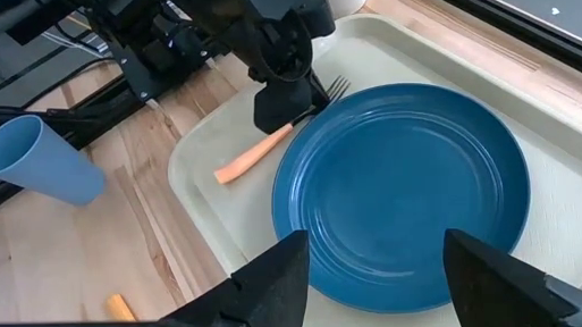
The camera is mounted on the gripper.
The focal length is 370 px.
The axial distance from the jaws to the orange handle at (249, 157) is 13.0 inches.
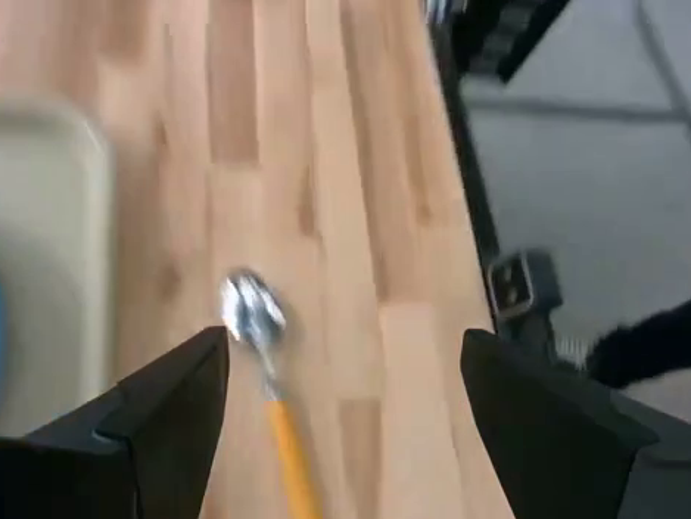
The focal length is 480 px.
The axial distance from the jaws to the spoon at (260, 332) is 8.4 inches.
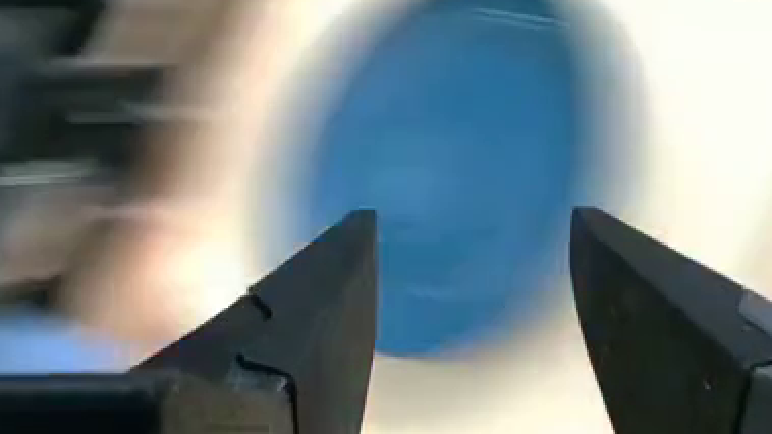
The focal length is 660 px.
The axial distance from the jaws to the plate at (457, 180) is 9.8 inches.
